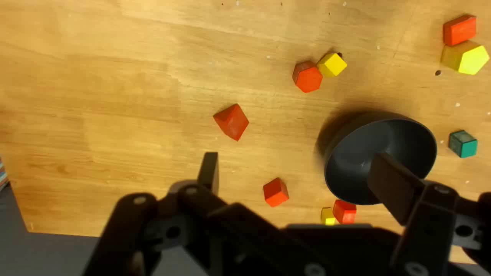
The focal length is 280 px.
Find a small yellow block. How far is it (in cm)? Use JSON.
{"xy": [331, 65], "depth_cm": 39.6}
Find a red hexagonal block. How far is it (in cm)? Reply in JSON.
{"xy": [307, 76], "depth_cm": 39.2}
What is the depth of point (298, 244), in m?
0.076
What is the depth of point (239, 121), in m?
0.439
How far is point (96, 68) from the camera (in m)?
0.407
